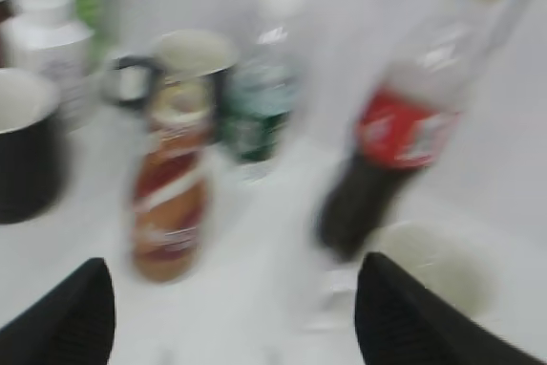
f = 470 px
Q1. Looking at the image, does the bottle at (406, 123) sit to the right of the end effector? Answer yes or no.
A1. Yes

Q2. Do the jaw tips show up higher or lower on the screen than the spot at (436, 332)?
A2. Higher

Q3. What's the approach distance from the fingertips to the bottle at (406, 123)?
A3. About 15.9 cm

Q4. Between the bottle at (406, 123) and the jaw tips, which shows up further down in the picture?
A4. The jaw tips

